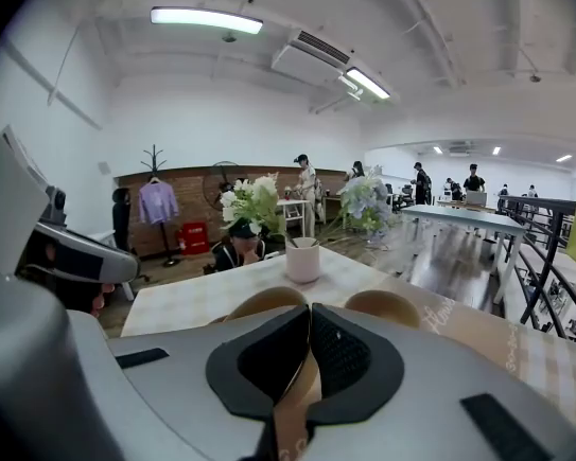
Work out how far the spot at pixel (379, 136) is from the camera's viewpoint. I need it in feet.
11.3 ft.
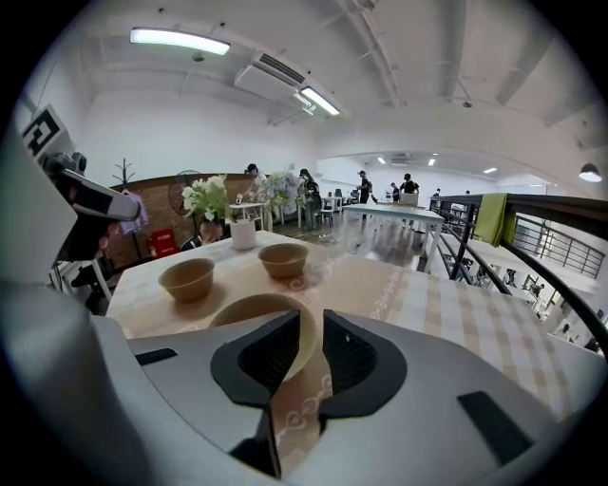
Work out how far the spot at pixel (324, 178) is from the camera's viewpoint. I need it in feet.
15.4 ft.
